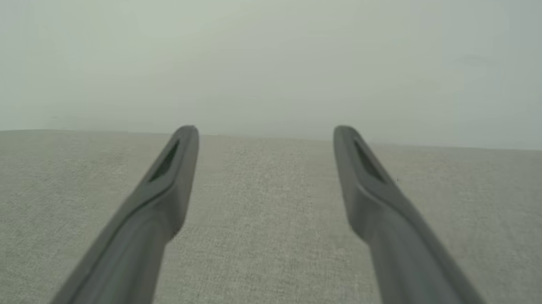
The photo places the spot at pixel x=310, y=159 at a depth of 42.9cm.
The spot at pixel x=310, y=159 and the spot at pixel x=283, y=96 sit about 26.7cm from each other.
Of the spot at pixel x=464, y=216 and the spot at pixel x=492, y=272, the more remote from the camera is the spot at pixel x=464, y=216.
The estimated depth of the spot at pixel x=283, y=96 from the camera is 66.6cm.
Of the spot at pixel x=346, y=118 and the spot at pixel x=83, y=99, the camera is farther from the spot at pixel x=83, y=99.
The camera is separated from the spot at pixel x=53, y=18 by 70.0cm.
